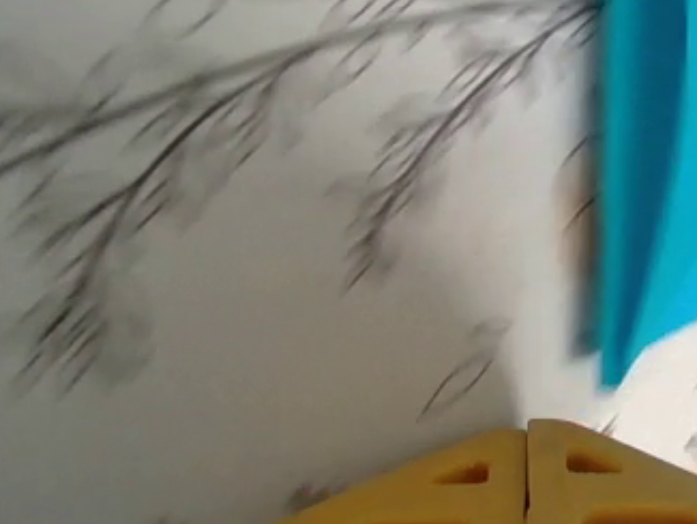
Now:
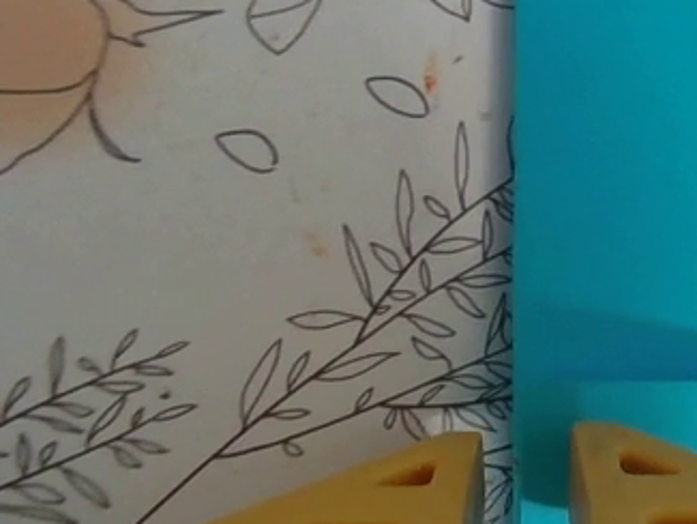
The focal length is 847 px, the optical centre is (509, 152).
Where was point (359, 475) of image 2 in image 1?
on the gripper
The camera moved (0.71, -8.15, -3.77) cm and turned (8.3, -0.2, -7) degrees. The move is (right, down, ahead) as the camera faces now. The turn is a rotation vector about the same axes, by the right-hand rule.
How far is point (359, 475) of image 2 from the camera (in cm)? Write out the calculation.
In image 1: it moves with the camera, so can't triangulate
Estimated depth ≈ 7.9 cm
